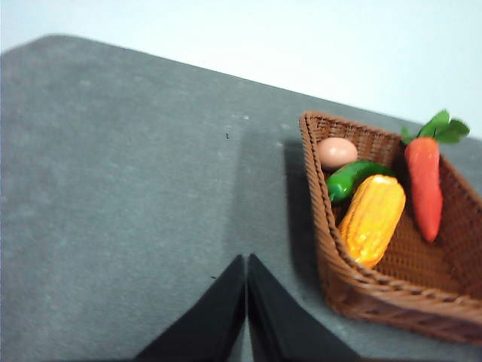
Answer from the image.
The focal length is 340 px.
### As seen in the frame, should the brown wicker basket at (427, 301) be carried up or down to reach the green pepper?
up

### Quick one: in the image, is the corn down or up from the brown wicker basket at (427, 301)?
up

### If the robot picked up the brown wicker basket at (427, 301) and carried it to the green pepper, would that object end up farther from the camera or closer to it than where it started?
farther

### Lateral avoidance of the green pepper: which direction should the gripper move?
left

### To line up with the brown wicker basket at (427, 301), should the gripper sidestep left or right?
right

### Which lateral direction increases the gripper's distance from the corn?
left

